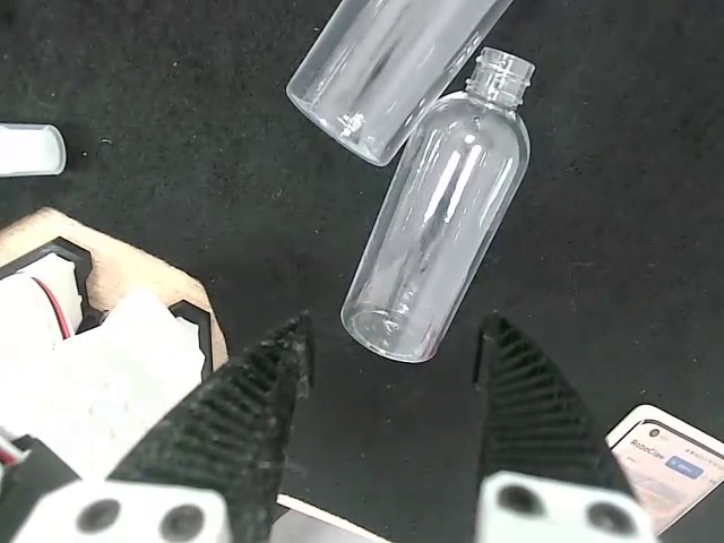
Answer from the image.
* **viewer distance to the uncapped bottle near (436, 243) (millimetres):** 178
* **camera-nearest of point (663, 234) and point (23, 111):** point (23, 111)
* **point (92, 95) camera distance (millimetres):** 182
* **range to point (510, 307) (millimetres):** 228
* **point (648, 135)/point (319, 507) farther from lens:** point (319, 507)
* **point (459, 393) depth from viewpoint (millimetres):** 247
